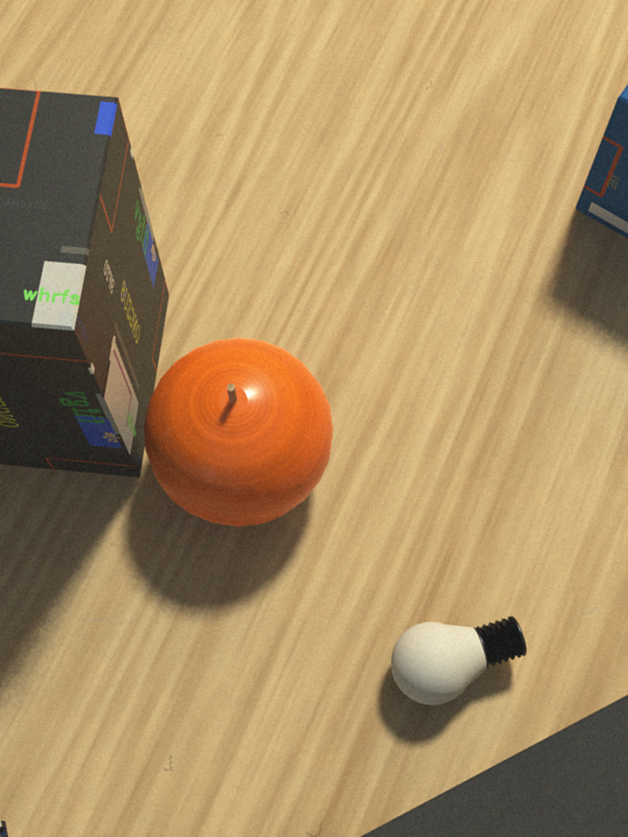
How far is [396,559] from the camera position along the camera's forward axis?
40.8cm

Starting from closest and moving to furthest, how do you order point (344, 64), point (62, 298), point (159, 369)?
point (62, 298) → point (159, 369) → point (344, 64)

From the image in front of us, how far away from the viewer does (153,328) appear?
0.42 m

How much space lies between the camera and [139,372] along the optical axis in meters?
0.40

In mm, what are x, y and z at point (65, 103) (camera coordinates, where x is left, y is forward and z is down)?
(69, 330, -88)

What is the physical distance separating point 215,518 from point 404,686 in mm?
81

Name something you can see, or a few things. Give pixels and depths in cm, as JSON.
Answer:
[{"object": "bulb", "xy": [451, 656], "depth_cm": 37.1}]

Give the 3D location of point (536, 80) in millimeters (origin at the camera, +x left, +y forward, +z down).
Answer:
(-90, 480, -137)

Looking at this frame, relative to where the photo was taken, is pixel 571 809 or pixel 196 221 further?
pixel 196 221

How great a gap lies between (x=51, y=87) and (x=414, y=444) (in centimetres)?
21.0

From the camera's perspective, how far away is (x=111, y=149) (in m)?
0.33

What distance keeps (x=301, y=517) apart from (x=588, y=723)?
0.12 m

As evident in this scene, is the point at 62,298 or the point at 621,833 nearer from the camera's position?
the point at 62,298

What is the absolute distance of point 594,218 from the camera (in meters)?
0.46

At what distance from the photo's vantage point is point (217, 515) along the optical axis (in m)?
0.38

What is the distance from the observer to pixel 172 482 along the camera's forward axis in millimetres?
376

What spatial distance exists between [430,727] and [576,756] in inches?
1.93

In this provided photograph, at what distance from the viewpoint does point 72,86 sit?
480 millimetres
